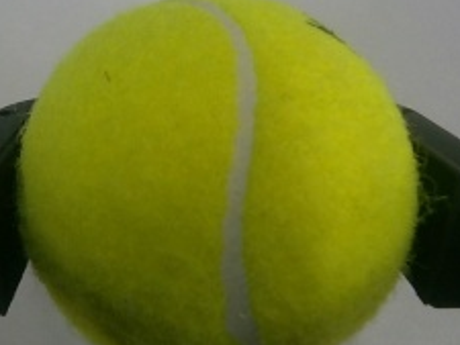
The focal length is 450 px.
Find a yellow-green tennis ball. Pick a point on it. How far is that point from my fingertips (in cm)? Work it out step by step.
Where the fingertips would meet: at (202, 162), depth ≈ 11.2 cm
Yellow-green tennis ball: at (219, 174), depth ≈ 5.9 cm
Forward = object depth - fingertip depth = 5.9 - 11.2 = -5.3 cm
Right of the fingertips ≈ -0.2 cm
Down from the fingertips ≈ -0.1 cm
Straight-line distance = sqrt(forward^2 + right^2 + down^2) = sqrt((-5.3)^2 + (-0.2)^2 + (-0.1)^2) = 5.3 cm
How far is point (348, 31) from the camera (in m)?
0.152
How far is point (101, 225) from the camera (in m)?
0.063
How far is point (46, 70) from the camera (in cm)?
15.6
